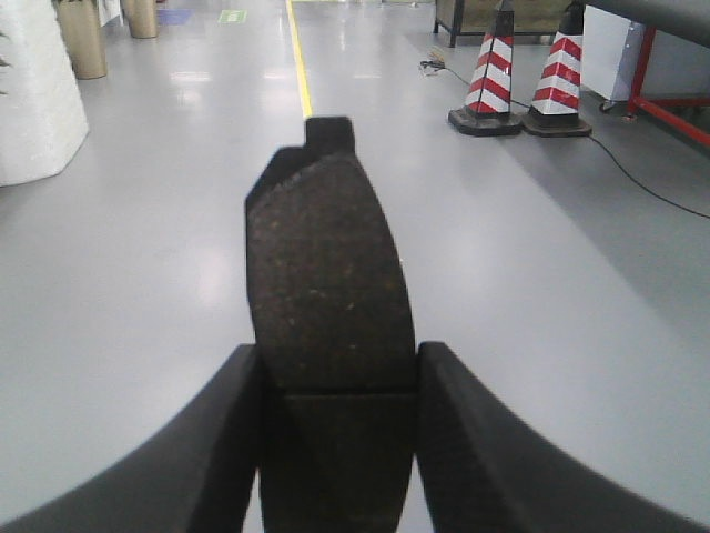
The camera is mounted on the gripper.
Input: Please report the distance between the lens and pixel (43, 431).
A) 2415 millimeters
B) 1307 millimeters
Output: B
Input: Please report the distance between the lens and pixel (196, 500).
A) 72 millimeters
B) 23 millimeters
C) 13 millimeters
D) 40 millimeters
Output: A
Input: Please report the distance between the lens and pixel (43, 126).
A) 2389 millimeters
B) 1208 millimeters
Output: A
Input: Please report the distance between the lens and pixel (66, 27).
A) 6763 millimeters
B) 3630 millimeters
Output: B
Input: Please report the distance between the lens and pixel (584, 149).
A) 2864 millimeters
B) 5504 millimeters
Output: A
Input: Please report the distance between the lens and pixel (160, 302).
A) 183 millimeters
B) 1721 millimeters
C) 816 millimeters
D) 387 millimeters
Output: B
